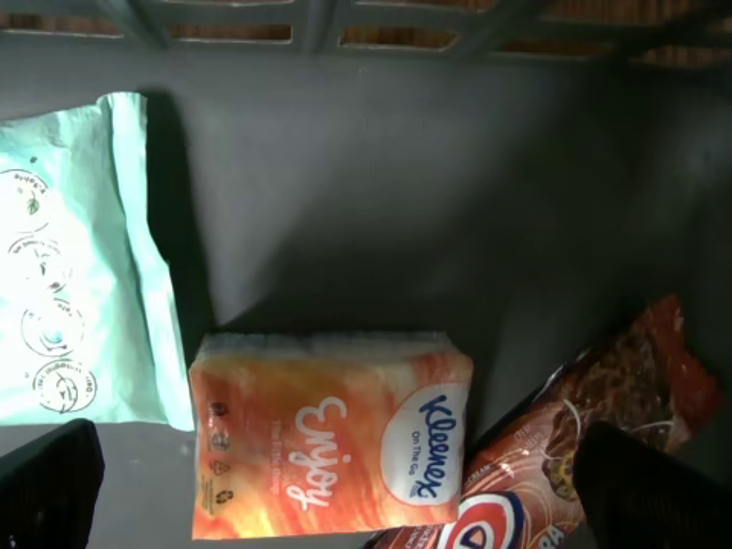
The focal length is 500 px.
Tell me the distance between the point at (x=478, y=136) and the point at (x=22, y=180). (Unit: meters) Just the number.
0.116

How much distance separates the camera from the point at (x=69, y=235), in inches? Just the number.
4.4

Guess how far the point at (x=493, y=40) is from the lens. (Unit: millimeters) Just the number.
118

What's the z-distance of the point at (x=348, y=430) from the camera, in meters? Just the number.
0.124

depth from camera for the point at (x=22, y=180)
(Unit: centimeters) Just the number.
10.8

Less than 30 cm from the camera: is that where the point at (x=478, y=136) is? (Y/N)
Y.

